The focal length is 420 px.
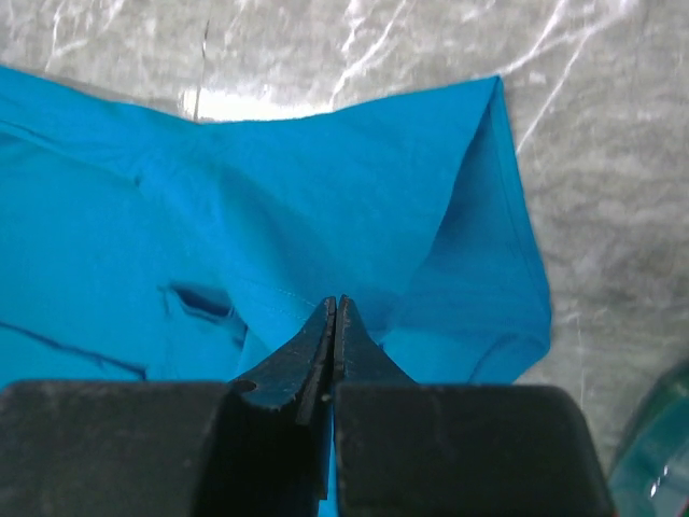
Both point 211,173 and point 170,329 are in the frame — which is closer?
point 211,173

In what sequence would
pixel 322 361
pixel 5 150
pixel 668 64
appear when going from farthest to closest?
pixel 5 150
pixel 668 64
pixel 322 361

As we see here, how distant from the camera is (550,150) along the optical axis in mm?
232

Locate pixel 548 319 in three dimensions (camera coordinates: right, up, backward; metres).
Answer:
(0.112, -0.036, -0.241)

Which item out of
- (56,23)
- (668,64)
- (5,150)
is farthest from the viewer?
(5,150)

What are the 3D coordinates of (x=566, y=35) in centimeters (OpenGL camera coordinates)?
(11.3, 11.7, -22.1)

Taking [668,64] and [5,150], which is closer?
[668,64]

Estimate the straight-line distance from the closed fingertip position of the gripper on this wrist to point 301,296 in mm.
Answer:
104

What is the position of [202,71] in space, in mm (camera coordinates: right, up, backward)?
(-94, 116, -263)

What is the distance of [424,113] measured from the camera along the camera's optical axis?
0.780ft

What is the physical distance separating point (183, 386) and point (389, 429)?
0.017 meters

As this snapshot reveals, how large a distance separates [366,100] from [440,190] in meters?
0.068

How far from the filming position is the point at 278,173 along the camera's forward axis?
0.258 m

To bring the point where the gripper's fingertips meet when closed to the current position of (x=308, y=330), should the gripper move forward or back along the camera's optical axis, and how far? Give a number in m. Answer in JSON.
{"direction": "back", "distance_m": 0.039}

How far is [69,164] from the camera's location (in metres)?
0.292

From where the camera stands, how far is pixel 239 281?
0.843ft

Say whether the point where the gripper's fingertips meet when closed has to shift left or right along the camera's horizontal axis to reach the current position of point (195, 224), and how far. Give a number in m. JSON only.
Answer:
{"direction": "left", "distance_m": 0.094}

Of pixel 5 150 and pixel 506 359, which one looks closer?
pixel 506 359

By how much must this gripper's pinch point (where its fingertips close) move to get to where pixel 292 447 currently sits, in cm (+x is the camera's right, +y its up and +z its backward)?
(-0.2, -0.5, 9.8)

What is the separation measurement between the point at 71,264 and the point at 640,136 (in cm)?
37.4

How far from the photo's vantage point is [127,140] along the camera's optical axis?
27.2 centimetres

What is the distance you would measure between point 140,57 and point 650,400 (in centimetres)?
37.5

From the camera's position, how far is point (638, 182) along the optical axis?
0.740 ft

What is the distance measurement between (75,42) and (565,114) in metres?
0.310

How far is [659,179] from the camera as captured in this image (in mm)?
223

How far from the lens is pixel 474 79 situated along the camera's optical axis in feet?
0.764

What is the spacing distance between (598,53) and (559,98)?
0.092ft
